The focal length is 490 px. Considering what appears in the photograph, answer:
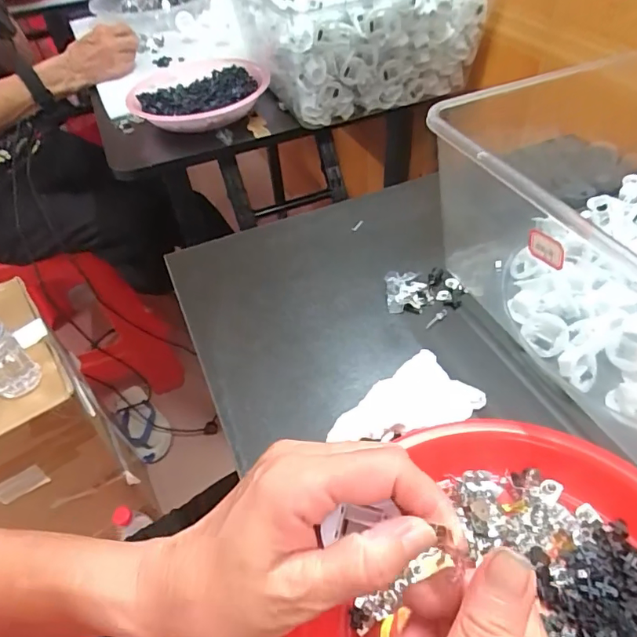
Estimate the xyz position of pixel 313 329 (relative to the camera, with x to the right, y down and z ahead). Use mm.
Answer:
(-4, 9, 406)

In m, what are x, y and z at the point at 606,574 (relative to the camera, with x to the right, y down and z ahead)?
(0.155, 0.138, 0.261)

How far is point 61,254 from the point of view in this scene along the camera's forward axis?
0.904 metres

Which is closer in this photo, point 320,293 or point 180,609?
point 180,609

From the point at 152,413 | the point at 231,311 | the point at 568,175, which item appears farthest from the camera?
the point at 152,413

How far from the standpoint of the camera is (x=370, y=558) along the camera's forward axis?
0.179 m

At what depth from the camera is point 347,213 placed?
1.692 ft

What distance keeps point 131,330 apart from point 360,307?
30.98 inches

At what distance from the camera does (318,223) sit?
1.661 feet

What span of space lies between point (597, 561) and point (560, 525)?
0.025 m

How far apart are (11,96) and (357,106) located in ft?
1.656

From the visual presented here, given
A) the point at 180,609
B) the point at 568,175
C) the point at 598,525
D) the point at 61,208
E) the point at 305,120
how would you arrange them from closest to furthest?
the point at 180,609 → the point at 598,525 → the point at 568,175 → the point at 305,120 → the point at 61,208

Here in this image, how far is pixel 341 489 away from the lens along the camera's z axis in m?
0.190

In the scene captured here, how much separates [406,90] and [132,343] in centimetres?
77.3

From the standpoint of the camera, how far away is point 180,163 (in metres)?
0.646

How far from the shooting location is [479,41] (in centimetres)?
67.1

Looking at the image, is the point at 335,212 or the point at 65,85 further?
the point at 65,85

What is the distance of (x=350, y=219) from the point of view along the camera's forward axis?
50.7cm

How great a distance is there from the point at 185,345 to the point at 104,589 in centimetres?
100.3

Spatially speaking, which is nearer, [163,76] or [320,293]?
[320,293]

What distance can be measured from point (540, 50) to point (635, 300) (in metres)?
0.354

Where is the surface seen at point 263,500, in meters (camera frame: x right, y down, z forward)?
(-0.021, 0.070, 0.188)

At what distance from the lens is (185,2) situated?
923mm
